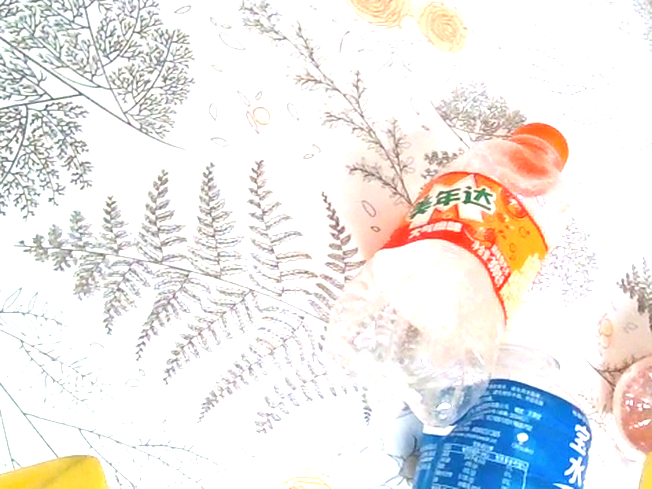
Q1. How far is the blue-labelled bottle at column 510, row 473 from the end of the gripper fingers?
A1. About 100 millimeters.

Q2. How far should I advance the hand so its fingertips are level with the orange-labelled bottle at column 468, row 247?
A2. Around 101 millimeters to go.

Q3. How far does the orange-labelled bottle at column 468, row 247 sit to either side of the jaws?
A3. 34 millimeters right, roughly.

